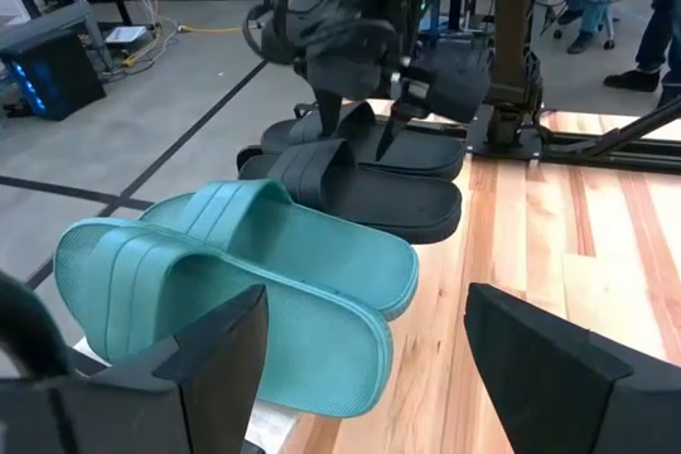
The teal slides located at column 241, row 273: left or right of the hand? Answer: Left!
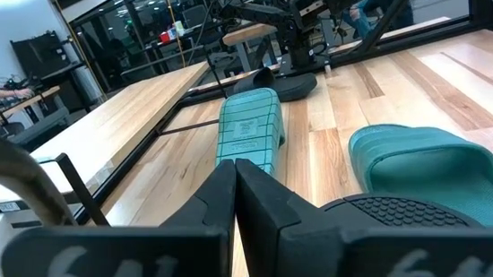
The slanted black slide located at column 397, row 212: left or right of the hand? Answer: Right!
